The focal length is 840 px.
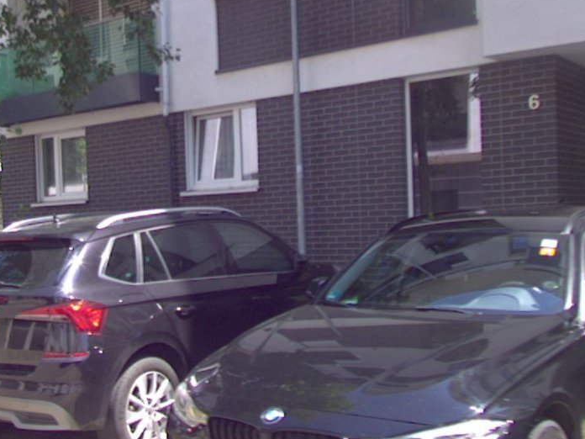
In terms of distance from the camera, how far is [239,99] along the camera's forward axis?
1227cm

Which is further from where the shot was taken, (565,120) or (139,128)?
(139,128)

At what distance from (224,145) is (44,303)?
8.43m

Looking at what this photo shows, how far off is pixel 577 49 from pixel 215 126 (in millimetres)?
5394

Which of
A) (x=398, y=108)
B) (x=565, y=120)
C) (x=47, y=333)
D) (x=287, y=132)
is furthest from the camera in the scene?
(x=287, y=132)

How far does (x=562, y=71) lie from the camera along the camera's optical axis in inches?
398

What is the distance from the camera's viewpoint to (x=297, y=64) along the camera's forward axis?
11.6 metres

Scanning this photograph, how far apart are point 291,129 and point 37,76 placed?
149 inches

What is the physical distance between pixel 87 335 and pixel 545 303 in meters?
3.37

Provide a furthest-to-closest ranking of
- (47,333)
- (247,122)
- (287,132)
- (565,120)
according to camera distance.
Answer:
(247,122) > (287,132) > (565,120) > (47,333)

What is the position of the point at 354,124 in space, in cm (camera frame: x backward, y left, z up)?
(-1134, -77, 122)

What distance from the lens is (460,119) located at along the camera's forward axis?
52.3ft

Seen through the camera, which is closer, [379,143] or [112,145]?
[379,143]

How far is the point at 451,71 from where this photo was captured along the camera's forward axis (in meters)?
10.6

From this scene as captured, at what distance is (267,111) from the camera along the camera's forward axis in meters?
12.1

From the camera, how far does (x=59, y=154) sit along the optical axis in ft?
48.2

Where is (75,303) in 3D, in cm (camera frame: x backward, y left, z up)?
(-470, 125, -47)

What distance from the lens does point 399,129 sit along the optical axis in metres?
11.0

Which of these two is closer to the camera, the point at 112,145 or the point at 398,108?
the point at 398,108

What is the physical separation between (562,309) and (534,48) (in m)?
4.17

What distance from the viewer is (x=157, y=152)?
13.2 metres

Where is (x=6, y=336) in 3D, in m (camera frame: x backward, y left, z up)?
(-4.80, 1.70, -0.68)

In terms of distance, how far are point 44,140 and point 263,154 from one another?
4883 mm
